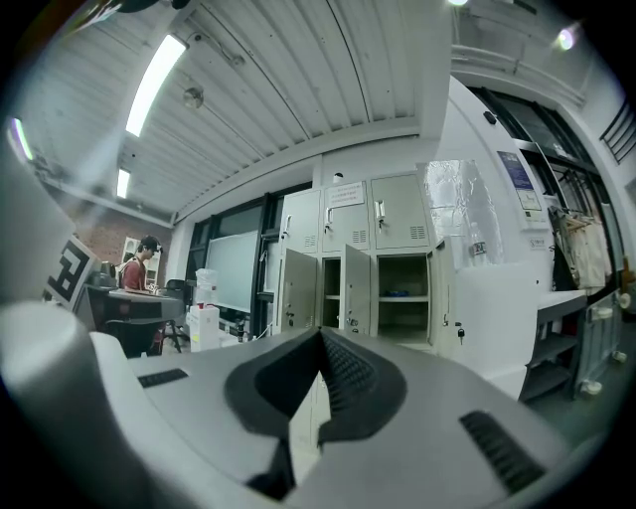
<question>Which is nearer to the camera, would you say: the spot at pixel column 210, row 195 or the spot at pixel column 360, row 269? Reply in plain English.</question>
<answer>That would be the spot at pixel column 360, row 269.</answer>
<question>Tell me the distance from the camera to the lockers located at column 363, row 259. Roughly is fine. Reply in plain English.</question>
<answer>65 centimetres from the camera.</answer>
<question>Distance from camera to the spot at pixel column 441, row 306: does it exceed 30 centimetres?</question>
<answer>Yes.</answer>
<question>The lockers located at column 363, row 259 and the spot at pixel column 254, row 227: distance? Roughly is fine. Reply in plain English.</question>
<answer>They're about 217 centimetres apart.</answer>
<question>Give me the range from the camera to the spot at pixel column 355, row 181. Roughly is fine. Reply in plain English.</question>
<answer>The camera is 84 centimetres from the spot at pixel column 355, row 181.</answer>
